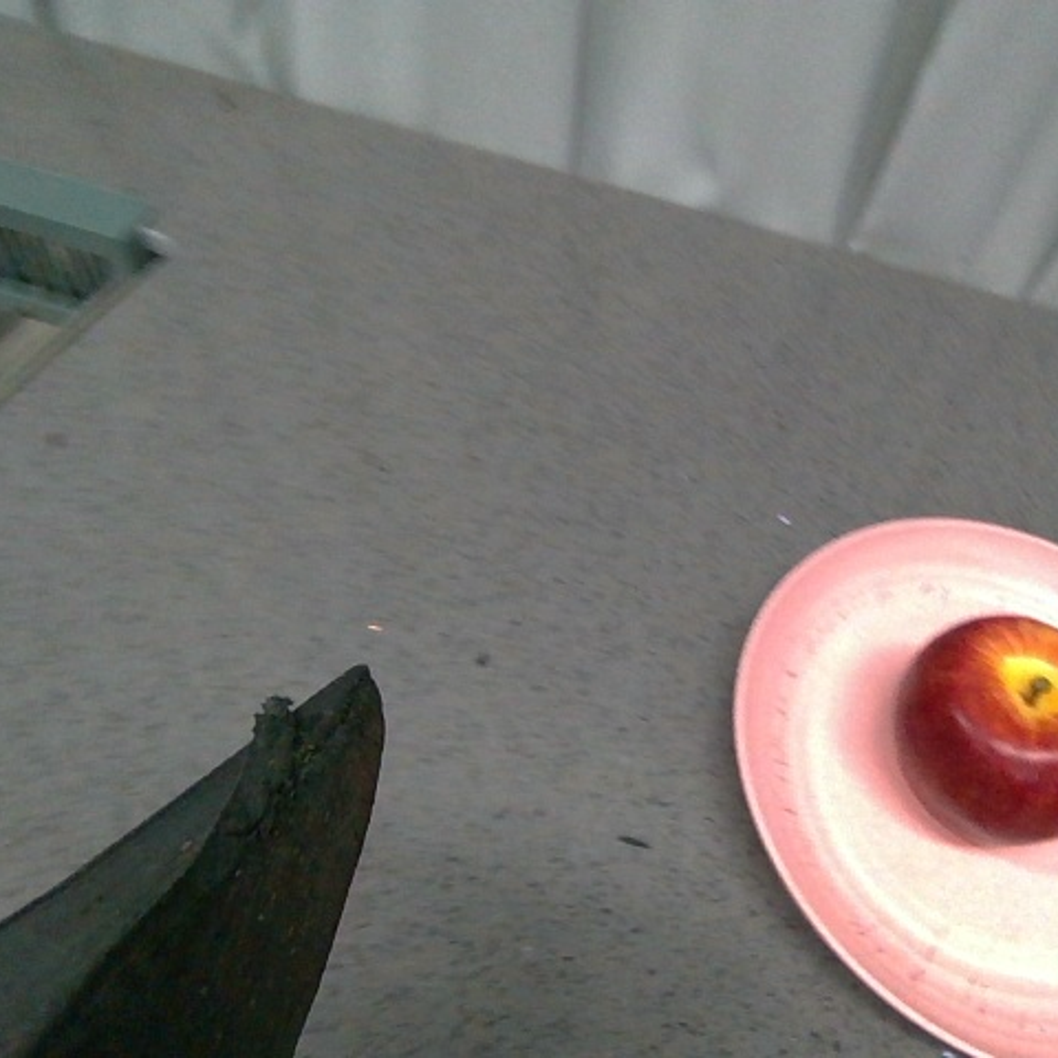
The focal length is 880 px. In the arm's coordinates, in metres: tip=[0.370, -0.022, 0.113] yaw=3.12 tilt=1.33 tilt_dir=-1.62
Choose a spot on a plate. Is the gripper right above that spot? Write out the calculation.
Plate: pixel (838, 836)
Where the gripper would land: below the picture
Error right in the picture ≈ 0.087 m
Error up in the picture ≈ 0.099 m
Picture right, in the arm's axes = (cos(yaw), sin(yaw)) = (cos(3.12), sin(3.12)) = (-1.000, 0.022)
Picture up, in the arm's axes = (-sin(yaw), cos(yaw)) = (-0.022, -1.000)
Move = error right × picture right + error up × picture up = 0.087 × (-1.000, 0.022) + 0.099 × (-0.022, -1.000) = (-0.089, -0.097) m
Goal = tip + move = (0.370, -0.022) + (-0.089, -0.097) = (0.281, -0.119) m
Length of the move = √((-0.089)² + (-0.097)²) = 0.132 m
Lined up (within 0.02 m)? 0.132 ≥ 0.02, so no
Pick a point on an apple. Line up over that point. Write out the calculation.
Apple: pixel (1012, 726)
Where the gripper would land: below the picture
Error right in the picture ≈ 0.127 m
Error up in the picture ≈ 0.106 m
Picture right, in the arm's axes = (cos(yaw), sin(yaw)) = (cos(3.12), sin(3.12)) = (-1.000, 0.022)
Picture up, in the arm's axes = (-sin(yaw), cos(yaw)) = (-0.022, -1.000)
Move = error right × picture right + error up × picture up = 0.127 × (-1.000, 0.022) + 0.106 × (-0.022, -1.000) = (-0.129, -0.103) m
Goal = tip + move = (0.370, -0.022) + (-0.129, -0.103) = (0.241, -0.125) m
Length of the move = √((-0.129)² + (-0.103)²) = 0.165 m
Lined up to begin with (within 0.02 m)? 0.165 ≥ 0.02, so no
